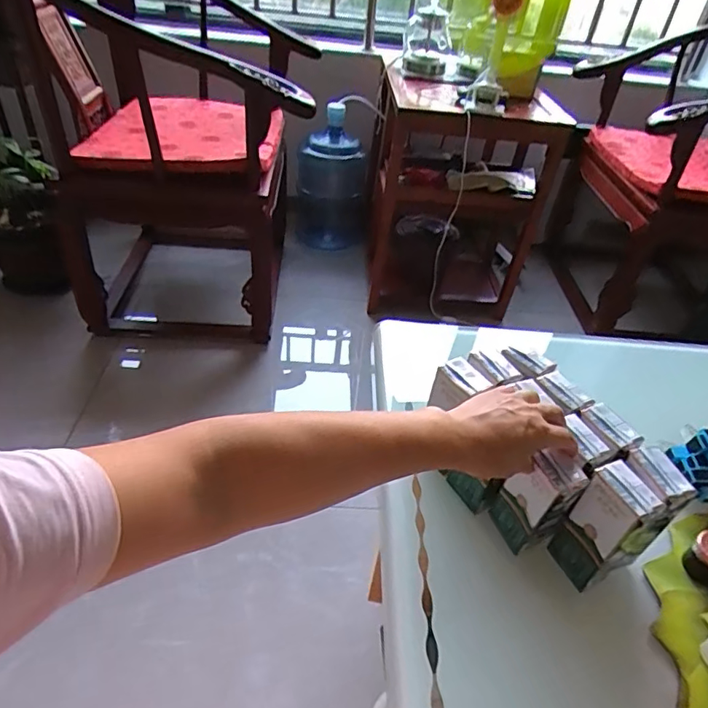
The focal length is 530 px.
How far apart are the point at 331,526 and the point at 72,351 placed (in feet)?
2.958

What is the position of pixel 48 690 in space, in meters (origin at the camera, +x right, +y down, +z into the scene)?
(-0.465, 0.512, 0.809)

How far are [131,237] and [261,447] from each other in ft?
5.099

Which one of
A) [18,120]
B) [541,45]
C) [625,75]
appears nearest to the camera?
[18,120]

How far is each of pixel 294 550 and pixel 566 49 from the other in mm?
2057

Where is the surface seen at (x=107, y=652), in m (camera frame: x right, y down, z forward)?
(-0.402, 0.487, 0.867)

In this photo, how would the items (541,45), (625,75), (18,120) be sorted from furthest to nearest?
(541,45)
(625,75)
(18,120)

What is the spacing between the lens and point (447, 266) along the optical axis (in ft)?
5.869

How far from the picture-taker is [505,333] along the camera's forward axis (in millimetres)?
869

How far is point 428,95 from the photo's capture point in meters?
1.735

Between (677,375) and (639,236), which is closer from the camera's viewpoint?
(677,375)

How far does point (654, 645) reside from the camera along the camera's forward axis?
50.7 centimetres

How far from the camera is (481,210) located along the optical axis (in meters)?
1.619

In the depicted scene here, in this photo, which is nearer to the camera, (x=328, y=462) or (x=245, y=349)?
(x=328, y=462)

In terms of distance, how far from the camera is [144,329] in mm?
1408

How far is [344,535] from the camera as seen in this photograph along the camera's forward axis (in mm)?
1066

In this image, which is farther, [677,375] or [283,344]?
[283,344]

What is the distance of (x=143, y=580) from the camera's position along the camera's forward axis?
953 millimetres

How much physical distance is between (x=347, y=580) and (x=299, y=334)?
63.08 inches

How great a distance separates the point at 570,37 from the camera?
200.0cm

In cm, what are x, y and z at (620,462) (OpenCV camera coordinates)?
(25.3, 10.3, 50.5)

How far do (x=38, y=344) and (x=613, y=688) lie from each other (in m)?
1.537

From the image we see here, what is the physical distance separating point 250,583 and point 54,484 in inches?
33.26
